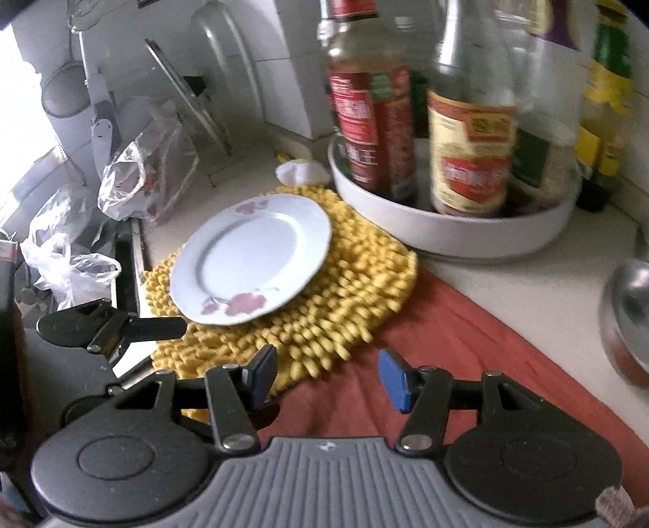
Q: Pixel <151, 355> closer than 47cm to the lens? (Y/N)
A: Y
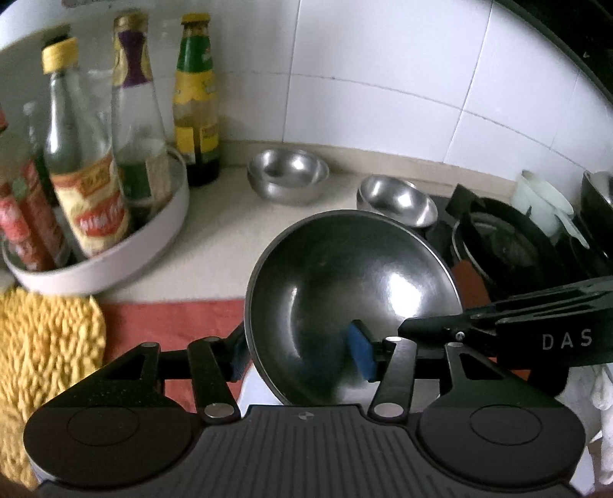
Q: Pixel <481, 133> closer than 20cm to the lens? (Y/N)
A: N
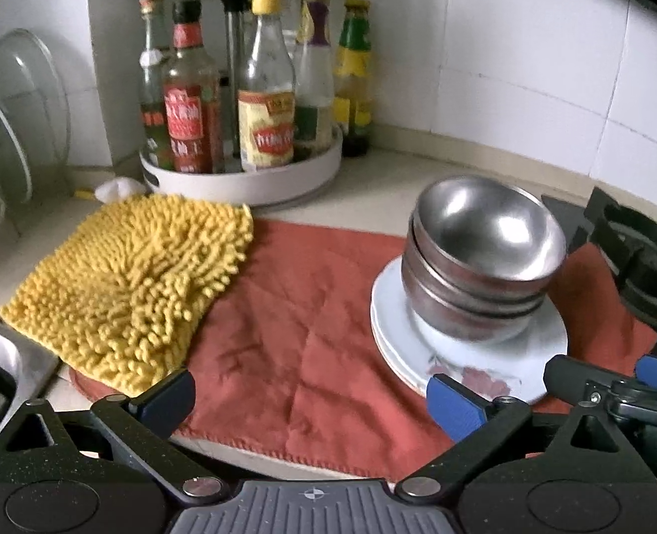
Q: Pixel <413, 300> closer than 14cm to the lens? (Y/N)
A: N
